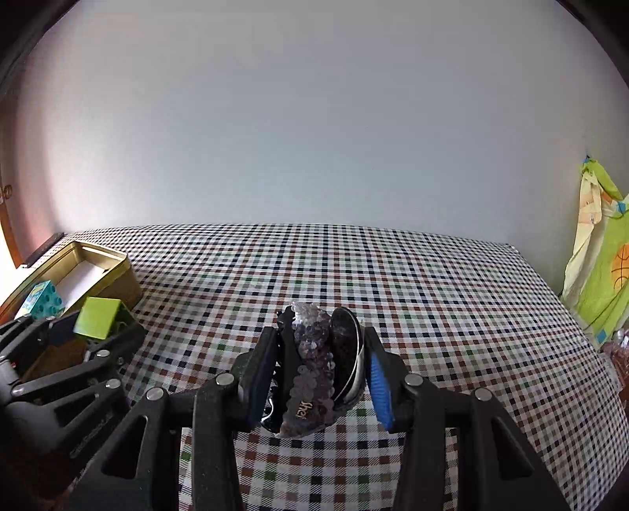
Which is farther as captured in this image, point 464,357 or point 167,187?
point 167,187

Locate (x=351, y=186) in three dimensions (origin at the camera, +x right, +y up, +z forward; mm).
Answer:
(48, 121, 329)

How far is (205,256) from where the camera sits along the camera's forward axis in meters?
0.289

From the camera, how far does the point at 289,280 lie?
0.849 feet

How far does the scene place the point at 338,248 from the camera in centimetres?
31.5

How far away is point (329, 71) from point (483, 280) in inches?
13.68

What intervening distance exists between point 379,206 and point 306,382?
0.301 m

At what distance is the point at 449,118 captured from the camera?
26.7 cm

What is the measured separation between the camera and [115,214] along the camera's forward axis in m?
0.334

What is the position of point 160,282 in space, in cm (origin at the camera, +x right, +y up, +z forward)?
(-18.0, -1.2, 23.9)

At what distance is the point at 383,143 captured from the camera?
0.968 ft

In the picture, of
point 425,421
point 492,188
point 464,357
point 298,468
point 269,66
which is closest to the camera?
point 425,421

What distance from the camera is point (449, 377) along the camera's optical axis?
16.0 centimetres

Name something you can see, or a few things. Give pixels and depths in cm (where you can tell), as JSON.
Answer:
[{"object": "tin", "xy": [94, 256]}, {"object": "purple sequinned hair clip", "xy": [313, 362], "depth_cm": 10.6}, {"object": "green block", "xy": [98, 317]}, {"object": "checked cloth", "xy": [393, 283], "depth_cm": 26.4}]

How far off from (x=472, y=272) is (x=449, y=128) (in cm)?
21.4

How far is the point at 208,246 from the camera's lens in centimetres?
30.6

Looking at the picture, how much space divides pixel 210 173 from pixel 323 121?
0.584ft

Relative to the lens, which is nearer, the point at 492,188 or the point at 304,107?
the point at 304,107
